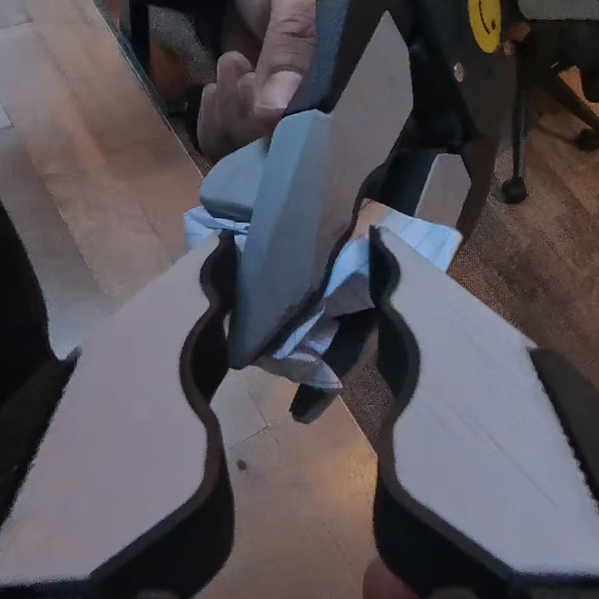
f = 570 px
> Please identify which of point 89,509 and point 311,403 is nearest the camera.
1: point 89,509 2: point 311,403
1
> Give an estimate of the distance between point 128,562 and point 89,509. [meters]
0.009 metres.
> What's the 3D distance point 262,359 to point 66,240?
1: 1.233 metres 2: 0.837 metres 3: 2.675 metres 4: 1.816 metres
1
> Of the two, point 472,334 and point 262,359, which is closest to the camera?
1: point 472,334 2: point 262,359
1
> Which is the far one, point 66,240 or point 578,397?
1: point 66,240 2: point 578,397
1
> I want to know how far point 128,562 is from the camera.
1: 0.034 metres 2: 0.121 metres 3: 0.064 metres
3
